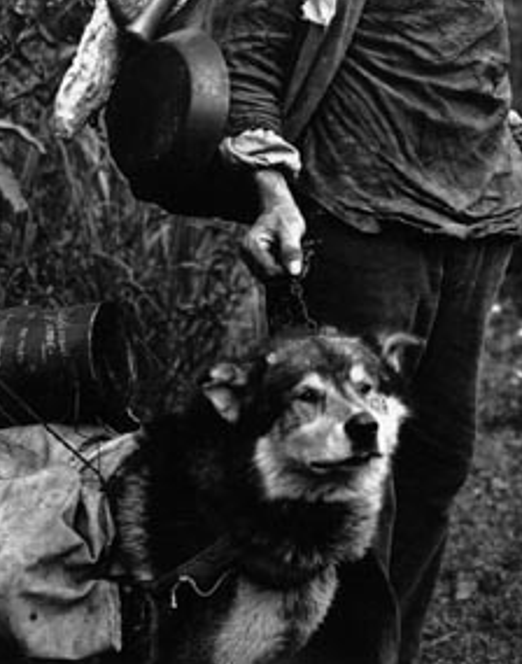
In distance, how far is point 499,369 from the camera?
6.58 m

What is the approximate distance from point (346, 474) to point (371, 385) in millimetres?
186

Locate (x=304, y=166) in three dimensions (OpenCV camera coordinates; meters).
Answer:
(0.09, -0.35, 3.35)

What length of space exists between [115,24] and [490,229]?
3.01ft

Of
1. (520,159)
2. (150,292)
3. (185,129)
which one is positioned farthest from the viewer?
(150,292)

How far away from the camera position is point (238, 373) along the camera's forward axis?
3.17 m

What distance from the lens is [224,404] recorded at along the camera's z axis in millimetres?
3184

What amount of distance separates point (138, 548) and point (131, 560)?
3cm

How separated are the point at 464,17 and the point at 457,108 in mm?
197

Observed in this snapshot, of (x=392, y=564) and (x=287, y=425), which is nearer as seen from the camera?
(x=287, y=425)

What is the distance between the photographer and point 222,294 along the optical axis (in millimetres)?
5203

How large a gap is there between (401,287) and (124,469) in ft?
2.29

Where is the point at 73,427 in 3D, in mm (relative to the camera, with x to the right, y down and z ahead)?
(-403, 204, 3453)

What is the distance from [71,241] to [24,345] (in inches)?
57.4

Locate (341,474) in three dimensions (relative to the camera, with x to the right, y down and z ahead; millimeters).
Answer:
(161, 282, 3178)

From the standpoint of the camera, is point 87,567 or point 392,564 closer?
point 87,567

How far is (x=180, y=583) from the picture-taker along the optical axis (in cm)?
318

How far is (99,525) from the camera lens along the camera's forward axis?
3221 millimetres

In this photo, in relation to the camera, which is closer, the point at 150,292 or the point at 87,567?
the point at 87,567

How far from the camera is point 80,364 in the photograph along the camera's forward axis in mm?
3314

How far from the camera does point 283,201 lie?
3.08m

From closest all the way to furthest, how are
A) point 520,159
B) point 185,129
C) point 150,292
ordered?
point 185,129 → point 520,159 → point 150,292

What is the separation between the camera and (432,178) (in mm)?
3361
